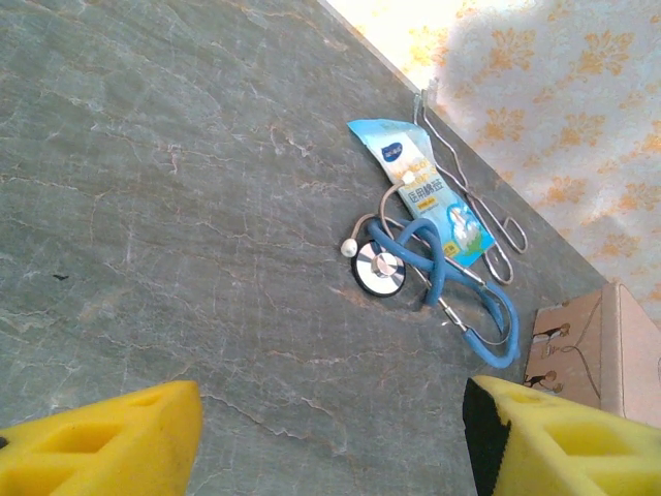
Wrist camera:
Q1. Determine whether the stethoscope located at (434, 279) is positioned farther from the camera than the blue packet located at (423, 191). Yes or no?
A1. no

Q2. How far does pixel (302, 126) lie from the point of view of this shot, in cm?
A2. 33.9 centimeters

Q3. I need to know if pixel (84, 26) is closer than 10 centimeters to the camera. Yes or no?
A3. no

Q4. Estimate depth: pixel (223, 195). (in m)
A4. 0.264 meters

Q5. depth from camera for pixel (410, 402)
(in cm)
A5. 28.7 centimeters

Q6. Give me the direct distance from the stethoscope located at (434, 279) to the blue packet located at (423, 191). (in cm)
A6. 10.4 centimeters

